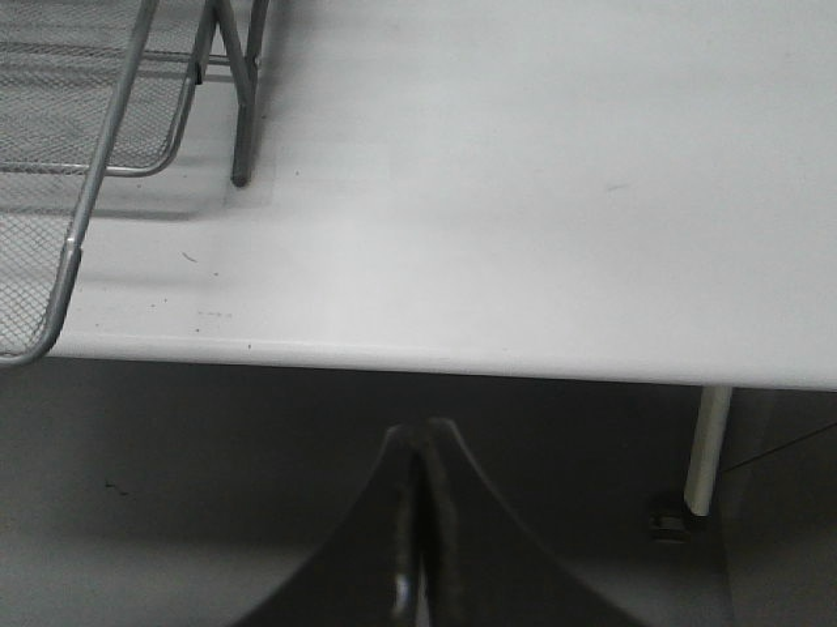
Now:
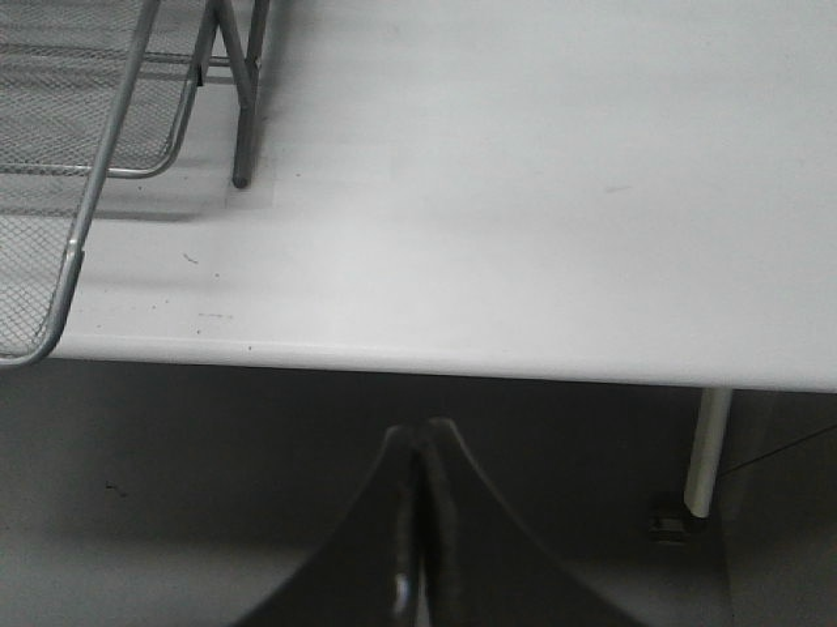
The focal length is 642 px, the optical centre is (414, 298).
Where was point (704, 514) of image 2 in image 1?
[704, 512]
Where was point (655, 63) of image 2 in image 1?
[656, 61]
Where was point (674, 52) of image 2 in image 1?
[674, 50]
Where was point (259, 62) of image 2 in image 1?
[258, 60]
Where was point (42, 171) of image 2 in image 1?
[40, 170]
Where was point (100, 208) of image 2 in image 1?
[98, 206]
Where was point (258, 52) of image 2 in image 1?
[257, 51]
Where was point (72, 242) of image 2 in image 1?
[70, 240]
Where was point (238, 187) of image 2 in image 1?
[238, 185]
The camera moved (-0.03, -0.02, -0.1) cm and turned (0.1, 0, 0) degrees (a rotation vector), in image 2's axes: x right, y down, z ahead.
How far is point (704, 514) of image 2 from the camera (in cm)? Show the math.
In image 1: (704, 512)
Lens distortion: small
With the camera's turn undone = (704, 512) rotated by (-0.1, 0, 0) degrees = (704, 513)
Shift in y = 513 - 514 = -1 px, too small to triangulate
Depth by eye ≈ 102.8 cm
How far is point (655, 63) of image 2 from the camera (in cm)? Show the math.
In image 1: (656, 61)
Lens distortion: small
With the camera's turn undone = (656, 61) rotated by (-0.1, 0, 0) degrees = (656, 62)
Shift in x = 656 - 655 = 1 px, too small to triangulate
Depth by eye ≈ 46.5 cm
